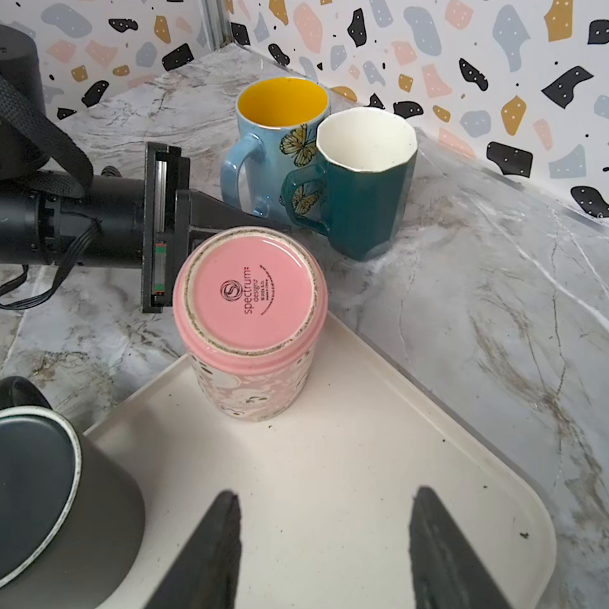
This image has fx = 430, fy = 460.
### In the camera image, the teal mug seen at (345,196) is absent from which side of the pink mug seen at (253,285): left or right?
Left

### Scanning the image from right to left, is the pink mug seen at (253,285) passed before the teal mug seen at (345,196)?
No

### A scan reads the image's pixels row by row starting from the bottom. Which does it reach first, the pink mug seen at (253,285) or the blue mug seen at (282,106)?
The pink mug

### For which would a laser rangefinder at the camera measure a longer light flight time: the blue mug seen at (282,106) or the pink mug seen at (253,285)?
The blue mug

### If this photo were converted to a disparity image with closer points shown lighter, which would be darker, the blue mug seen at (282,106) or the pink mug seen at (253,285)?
The blue mug

